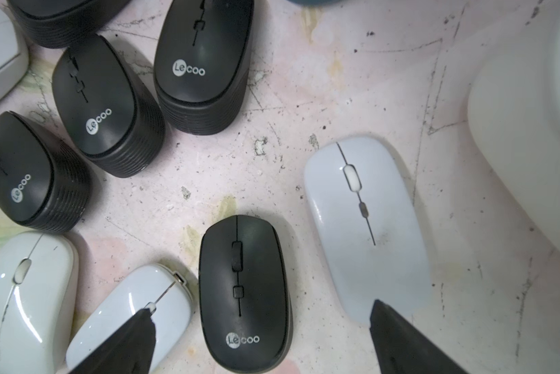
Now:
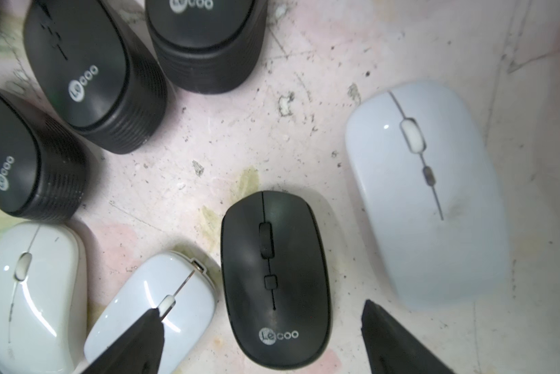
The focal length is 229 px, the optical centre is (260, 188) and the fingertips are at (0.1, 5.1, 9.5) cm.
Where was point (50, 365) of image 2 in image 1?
[32, 369]
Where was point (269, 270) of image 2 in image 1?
[237, 281]
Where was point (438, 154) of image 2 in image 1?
[371, 193]
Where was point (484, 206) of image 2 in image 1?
[406, 236]
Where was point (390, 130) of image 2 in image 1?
[336, 172]
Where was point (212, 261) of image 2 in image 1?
[191, 274]
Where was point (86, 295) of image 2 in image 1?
[74, 302]
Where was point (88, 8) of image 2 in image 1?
[109, 64]
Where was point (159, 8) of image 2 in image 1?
[164, 70]
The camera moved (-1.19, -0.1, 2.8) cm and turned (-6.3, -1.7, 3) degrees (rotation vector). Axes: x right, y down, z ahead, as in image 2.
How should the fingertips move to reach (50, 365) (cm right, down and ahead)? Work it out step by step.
Match in image 1: (32, 369)
Lens distortion: small
With the camera's turn undone = (32, 369) rotated by (6.3, 1.7, -3) degrees = (70, 337)
Parallax in y = 337 - 365 = -28 px
Pixels from centre = 337 - 188 = 149 px
Depth = (focal length * move down - pixels from centre * move ahead) / parallax = (229 * (-0.1) - 149 * 2.8) / (-28) = (-22.9 - 417.2) / (-28) = -440.1 / (-28) = 15.7 cm
Right of the camera ~ -14.4 cm
Down from the camera ~ 11.3 cm
Offset = (right, down, depth) - fingertips = (-14.4, 11.3, 15.7) - (0.1, 5.1, 9.5) = (-14.5, 6.2, 6.2) cm
If I closed now, would that point be between the fingertips? no
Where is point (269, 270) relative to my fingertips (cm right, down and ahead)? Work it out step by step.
Match in image 1: (237, 281)
Lens distortion: small
With the camera's turn undone = (237, 281) rotated by (6.3, 1.7, -3) degrees = (249, 253)
Parallax in x = 249 - 269 = -20 px
Pixels from centre = 249 - 260 = -11 px
Depth = (focal length * move right - pixels from centre * move ahead) / parallax = (229 * (-1.19) - (-11) * 2.8) / (-20) = (-272.51 - (-30.8)) / (-20) = -241.71 / (-20) = 12.1 cm
Right of the camera ~ 0.5 cm
Down from the camera ~ 4.0 cm
Offset = (right, down, depth) - fingertips = (0.5, 4.0, 12.1) - (0.1, 5.1, 9.5) = (0.4, -1.1, 2.6) cm
If I closed now, would that point be between the fingertips? no
